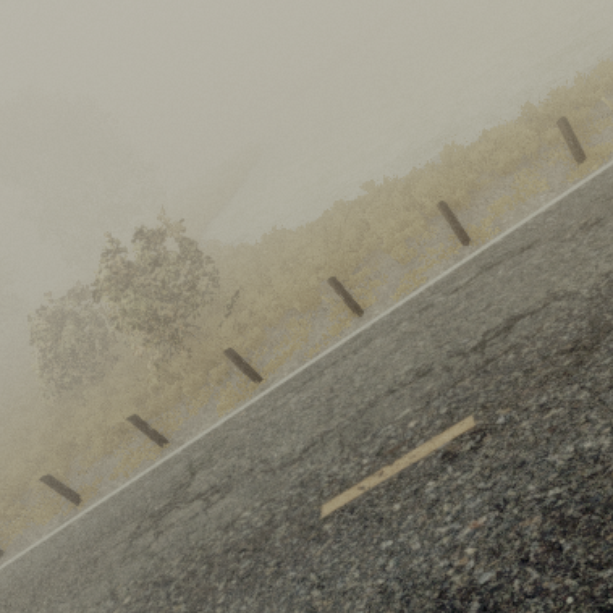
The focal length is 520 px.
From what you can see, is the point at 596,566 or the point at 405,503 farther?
the point at 405,503

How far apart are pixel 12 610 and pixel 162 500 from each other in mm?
3417

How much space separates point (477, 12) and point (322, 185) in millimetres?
19753

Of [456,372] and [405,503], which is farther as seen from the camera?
[456,372]

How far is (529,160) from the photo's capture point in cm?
1040

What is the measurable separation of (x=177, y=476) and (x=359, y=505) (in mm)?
4831

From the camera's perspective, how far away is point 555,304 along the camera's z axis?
640cm

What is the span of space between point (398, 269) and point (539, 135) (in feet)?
15.0

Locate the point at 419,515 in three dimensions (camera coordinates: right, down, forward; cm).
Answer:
(124, 221, 560)

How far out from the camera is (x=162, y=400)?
13.6 metres

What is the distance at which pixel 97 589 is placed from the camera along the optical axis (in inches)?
351

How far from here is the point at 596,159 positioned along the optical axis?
8.60m

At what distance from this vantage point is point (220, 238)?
26.8 m

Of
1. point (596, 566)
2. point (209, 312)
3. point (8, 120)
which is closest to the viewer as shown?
point (596, 566)

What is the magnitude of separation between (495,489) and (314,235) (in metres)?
10.9

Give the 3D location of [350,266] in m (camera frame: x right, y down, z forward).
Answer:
(1.08, -0.98, 12.03)

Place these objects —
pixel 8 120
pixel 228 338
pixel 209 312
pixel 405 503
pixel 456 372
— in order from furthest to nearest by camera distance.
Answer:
pixel 8 120 > pixel 209 312 > pixel 228 338 > pixel 456 372 > pixel 405 503

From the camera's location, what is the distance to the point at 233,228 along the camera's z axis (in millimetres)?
26756

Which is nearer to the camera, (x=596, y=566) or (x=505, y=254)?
(x=596, y=566)

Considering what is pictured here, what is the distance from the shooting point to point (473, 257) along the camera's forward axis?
8784 millimetres
